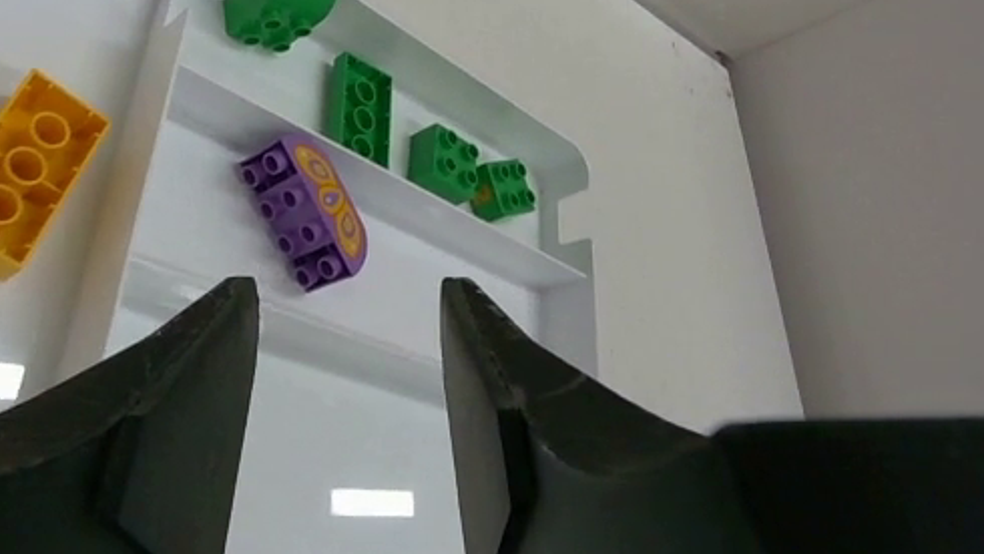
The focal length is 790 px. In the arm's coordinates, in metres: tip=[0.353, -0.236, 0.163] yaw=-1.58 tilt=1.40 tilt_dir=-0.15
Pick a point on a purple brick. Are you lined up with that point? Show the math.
Purple brick: at (302, 201)
Spot straight below the gripper: (58, 420)
Error right in the image ≈ 0.071 m
Error up in the image ≈ 0.092 m
Image right, in the arm's axes = (cos(yaw), sin(yaw)) = (cos(-1.58), sin(-1.58)) = (-0.009, -1.000)
Image up, in the arm's axes = (-sin(yaw), cos(yaw)) = (1.000, -0.009)
Move = error right × image right + error up × image up = 0.071 × (-0.009, -1.000) + 0.092 × (1.000, -0.009) = (0.091, -0.072) m
Target = tip + move = (0.353, -0.236) + (0.091, -0.072) = (0.444, -0.308) m
Distance to move = √(0.091² + (-0.072)²) = 0.116 m
Lined up (within 0.02 m)? 0.116 ≥ 0.02, so no
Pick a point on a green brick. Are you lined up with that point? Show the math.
Green brick: at (440, 157)
Spot straight below the gripper: (58, 420)
Error right in the image ≈ 0.160 m
Error up in the image ≈ 0.149 m
Image right, in the arm's axes = (cos(yaw), sin(yaw)) = (cos(-1.58), sin(-1.58)) = (-0.009, -1.000)
Image up, in the arm's axes = (-sin(yaw), cos(yaw)) = (1.000, -0.009)
Move = error right × image right + error up × image up = 0.160 × (-0.009, -1.000) + 0.149 × (1.000, -0.009) = (0.148, -0.161) m
Target = tip + move = (0.353, -0.236) + (0.148, -0.161) = (0.501, -0.397) m
Distance to move = √(0.148² + (-0.161)²) = 0.219 m
Lined up (within 0.02 m)? 0.219 ≥ 0.02, so no
